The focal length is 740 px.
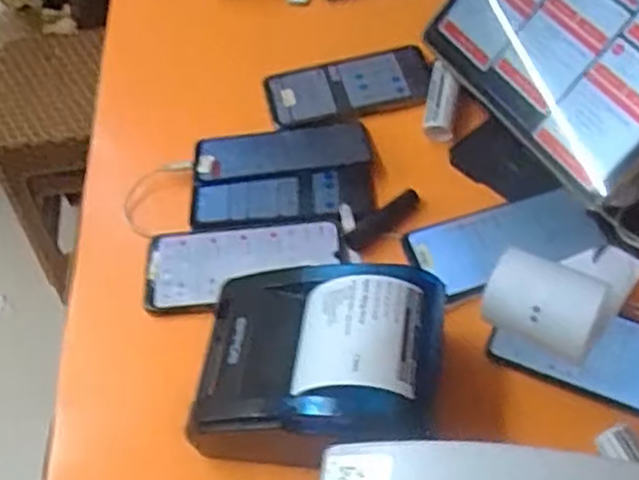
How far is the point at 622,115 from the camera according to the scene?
0.573 m

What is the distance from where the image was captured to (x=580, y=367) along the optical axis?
555 millimetres

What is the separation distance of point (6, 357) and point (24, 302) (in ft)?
0.504

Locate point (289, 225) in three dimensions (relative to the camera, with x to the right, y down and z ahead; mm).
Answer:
(-27, -12, 653)

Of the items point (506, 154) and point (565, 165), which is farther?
point (506, 154)

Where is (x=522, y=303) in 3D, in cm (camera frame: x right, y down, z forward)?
(14.7, 4.6, 53.0)

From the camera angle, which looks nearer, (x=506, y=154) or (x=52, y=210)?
(x=506, y=154)

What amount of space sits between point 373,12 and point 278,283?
45.3 centimetres

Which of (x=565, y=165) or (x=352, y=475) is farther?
(x=565, y=165)

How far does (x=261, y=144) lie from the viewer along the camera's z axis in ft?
2.291

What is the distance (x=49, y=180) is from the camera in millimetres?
1278

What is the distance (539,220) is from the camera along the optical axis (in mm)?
638

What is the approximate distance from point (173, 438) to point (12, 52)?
107.0 centimetres

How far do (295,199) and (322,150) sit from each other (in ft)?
0.195

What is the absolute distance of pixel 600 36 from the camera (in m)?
0.589

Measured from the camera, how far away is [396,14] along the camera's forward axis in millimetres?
863

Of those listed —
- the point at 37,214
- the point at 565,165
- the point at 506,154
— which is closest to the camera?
the point at 565,165

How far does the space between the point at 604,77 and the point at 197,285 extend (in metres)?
0.370

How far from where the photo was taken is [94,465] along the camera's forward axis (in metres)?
0.573

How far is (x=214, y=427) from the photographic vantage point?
0.491m

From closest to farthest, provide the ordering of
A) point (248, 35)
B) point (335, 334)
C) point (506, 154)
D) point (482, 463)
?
1. point (482, 463)
2. point (335, 334)
3. point (506, 154)
4. point (248, 35)

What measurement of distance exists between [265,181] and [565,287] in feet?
0.928

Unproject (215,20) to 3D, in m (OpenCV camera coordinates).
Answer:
(-0.122, -0.258, 0.882)
